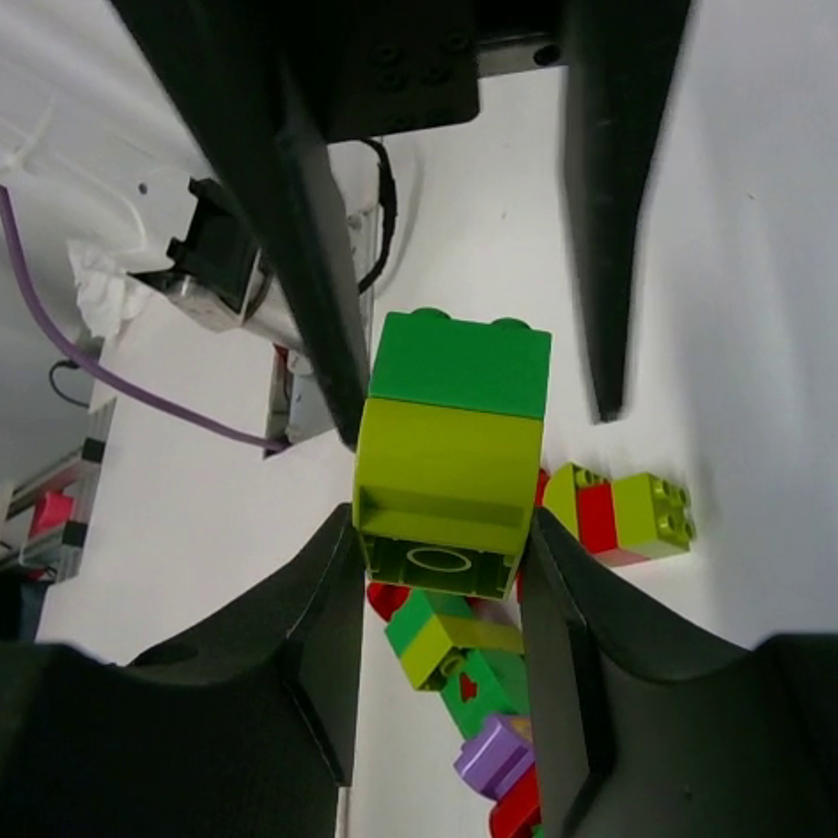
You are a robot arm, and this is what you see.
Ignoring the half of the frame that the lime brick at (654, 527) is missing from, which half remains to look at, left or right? Right
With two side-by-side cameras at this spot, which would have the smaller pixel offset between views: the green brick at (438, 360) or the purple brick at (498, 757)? The purple brick
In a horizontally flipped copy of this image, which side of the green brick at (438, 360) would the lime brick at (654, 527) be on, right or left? Left
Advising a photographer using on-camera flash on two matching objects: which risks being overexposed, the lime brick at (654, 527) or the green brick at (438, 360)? The green brick
